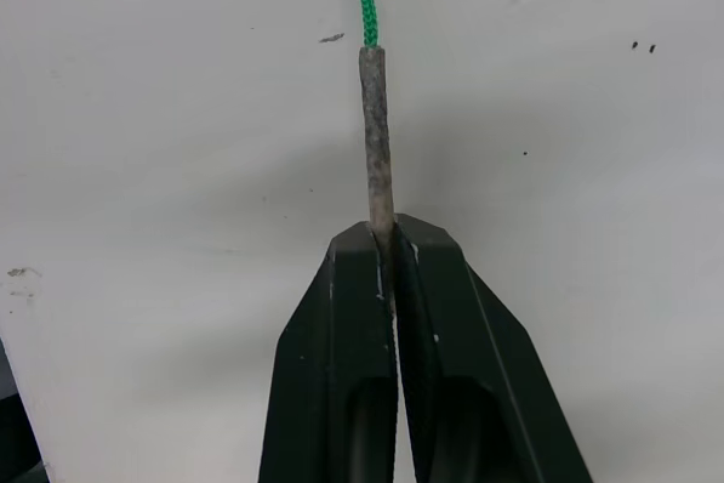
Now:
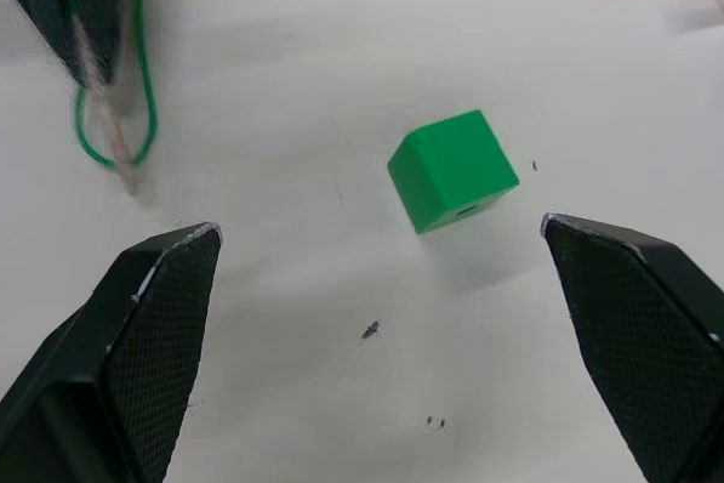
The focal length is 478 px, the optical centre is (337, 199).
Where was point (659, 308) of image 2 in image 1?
on the gripper
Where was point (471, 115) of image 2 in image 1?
out of view
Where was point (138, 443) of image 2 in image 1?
on the gripper
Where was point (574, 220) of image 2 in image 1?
on the gripper
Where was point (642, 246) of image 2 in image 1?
on the gripper
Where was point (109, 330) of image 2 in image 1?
on the gripper
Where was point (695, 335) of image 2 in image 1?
on the gripper
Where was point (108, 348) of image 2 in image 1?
on the gripper
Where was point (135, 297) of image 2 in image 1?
on the gripper
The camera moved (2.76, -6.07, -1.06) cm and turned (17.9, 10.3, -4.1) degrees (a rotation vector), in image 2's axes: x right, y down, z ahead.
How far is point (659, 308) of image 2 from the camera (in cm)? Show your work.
Match in image 1: it moves with the camera, so can't triangulate
Estimated depth ~ 6.7 cm
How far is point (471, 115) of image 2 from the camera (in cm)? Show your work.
Match in image 1: out of view, so can't triangulate
Estimated depth ~ 15.2 cm
